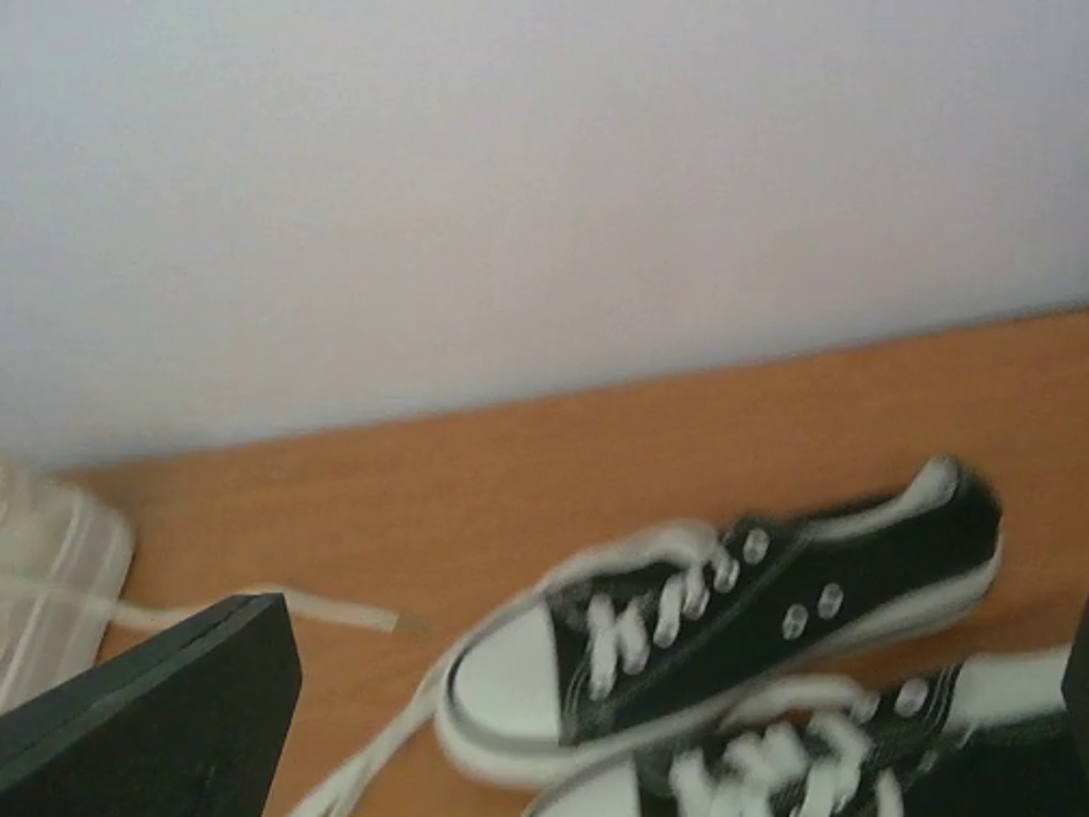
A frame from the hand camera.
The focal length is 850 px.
> What's the grasp width for the shoe seen at [658, 626]? Tell me briefly.
Best guess: 7.4 cm.
> If you measured straight from the shoe seen at [658, 626] to the rubber sole seen at [932, 608] with a ruler, what would you get? Tell me briefly.
Somewhere around 11.5 cm.
> I need the length of the shoe seen at [658, 626]. Tell me briefly.
Looks like 25.0 cm.
